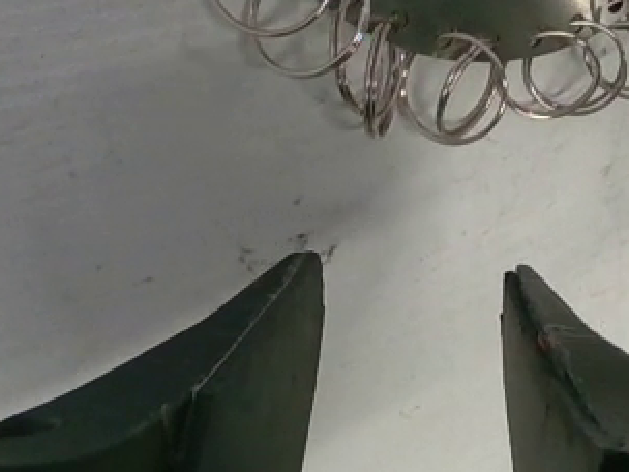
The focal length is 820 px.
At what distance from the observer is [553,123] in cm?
19.0

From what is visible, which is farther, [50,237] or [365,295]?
[365,295]

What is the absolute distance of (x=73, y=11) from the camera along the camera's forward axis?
0.436ft

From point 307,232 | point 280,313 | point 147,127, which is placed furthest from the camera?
point 307,232

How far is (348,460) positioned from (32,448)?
149mm

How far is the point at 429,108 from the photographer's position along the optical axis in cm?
17.2

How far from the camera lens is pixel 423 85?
0.168m

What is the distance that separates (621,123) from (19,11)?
0.143 metres

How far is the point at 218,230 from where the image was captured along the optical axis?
16.2 centimetres

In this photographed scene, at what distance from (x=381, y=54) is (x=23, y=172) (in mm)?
68

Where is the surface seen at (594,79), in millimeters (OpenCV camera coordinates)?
(66, -37, 184)

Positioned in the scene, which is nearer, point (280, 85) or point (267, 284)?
point (267, 284)

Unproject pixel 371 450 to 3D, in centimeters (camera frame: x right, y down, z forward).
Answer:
(1.5, 5.4, 21.0)

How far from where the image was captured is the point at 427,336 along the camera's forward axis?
0.202 m

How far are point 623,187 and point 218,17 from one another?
124 mm

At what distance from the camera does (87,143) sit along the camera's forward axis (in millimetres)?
143

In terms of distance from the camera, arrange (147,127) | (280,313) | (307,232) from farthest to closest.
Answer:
(307,232), (147,127), (280,313)

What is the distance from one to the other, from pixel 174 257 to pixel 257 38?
0.045 metres

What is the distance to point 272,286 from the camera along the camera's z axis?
12.8 cm

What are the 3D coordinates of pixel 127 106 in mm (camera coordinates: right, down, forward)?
(-31, -22, 144)

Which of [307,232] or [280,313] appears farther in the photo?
[307,232]

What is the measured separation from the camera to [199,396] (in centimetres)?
8.7

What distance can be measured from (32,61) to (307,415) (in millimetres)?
72
